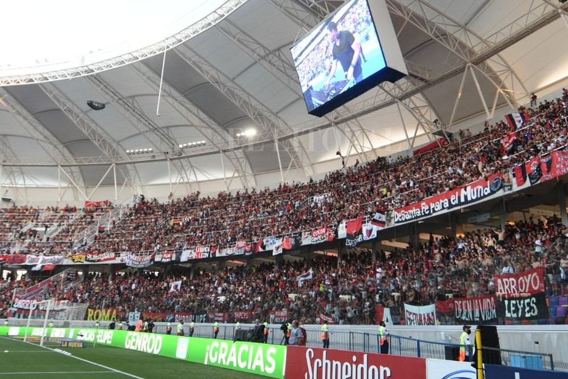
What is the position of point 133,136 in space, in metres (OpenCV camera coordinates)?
(-12.47, -4.47, 44.01)

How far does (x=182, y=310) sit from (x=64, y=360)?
50.3 feet

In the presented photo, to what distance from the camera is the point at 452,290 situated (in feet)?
54.2

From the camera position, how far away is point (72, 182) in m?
50.7

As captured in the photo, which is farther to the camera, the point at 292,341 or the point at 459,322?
the point at 292,341

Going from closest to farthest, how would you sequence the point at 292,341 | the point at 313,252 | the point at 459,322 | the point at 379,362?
the point at 379,362 → the point at 459,322 → the point at 292,341 → the point at 313,252

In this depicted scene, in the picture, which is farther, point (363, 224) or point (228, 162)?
point (228, 162)

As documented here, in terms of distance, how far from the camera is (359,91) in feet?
73.3

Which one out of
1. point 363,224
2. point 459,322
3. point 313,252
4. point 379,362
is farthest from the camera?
point 313,252

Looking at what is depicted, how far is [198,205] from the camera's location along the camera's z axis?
43.0 metres

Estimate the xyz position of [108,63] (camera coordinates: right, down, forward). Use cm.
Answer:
(-1179, -853, 3521)

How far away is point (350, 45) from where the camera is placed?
2198 cm

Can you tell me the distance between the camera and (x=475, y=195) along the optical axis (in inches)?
813

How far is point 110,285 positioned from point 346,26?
29.2 meters

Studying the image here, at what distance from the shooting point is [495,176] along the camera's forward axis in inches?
778

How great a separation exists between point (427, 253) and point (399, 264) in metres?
1.45

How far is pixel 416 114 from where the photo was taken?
3080cm

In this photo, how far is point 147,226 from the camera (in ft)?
144

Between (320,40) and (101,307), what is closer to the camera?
(320,40)

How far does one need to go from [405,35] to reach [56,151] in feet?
113

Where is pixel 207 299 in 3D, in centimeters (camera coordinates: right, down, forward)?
(-438, 631, 3134)

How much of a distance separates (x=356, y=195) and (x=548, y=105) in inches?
481

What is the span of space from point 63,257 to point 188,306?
1754 cm
